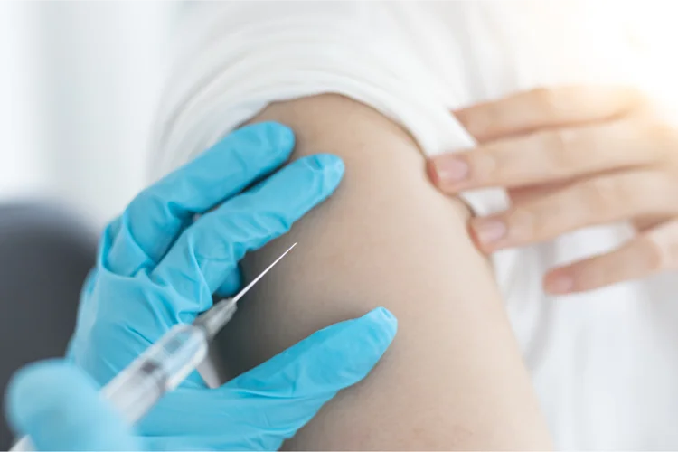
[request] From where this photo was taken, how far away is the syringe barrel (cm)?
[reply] 25.9 centimetres
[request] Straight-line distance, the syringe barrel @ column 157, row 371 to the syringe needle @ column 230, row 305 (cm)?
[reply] 4.5 centimetres
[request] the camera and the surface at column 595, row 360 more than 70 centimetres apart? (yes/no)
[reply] No
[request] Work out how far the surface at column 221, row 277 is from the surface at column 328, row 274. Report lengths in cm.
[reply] 4.7 centimetres
